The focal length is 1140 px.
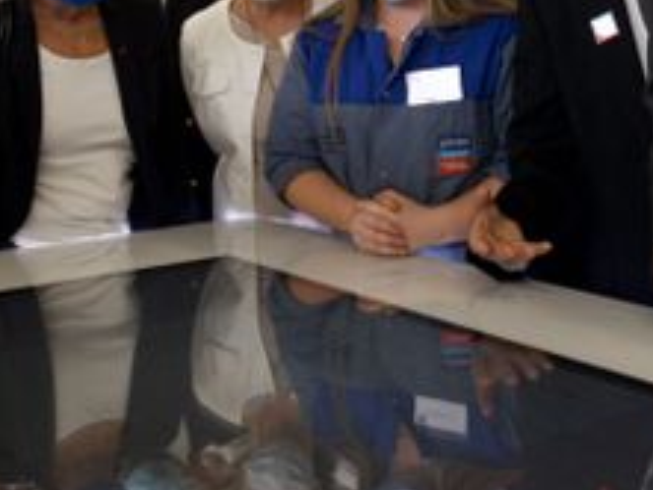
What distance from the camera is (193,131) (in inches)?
94.2

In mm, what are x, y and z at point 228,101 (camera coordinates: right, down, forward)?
(-204, -300, 2350)

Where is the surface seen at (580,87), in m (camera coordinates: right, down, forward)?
(0.41, -0.26, 1.83)

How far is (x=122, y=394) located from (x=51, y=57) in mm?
1114

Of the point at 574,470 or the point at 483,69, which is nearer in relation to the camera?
the point at 574,470

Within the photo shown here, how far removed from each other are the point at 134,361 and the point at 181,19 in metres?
1.72

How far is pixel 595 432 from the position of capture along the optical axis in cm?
107

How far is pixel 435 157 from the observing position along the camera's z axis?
6.37 ft

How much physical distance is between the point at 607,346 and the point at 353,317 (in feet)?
1.09

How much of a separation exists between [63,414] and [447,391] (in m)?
0.39

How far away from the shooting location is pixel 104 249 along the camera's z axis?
1.96 meters

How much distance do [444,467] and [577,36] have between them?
1019 millimetres

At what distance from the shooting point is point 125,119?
7.19 ft

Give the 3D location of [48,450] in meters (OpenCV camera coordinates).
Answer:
(-0.26, 0.19, 1.07)

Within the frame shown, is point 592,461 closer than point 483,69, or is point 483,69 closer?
point 592,461

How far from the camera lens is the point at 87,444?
108 cm

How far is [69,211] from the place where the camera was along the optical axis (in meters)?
2.16

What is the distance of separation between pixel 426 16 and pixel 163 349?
0.91 m

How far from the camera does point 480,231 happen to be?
164 centimetres

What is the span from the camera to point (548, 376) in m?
1.23
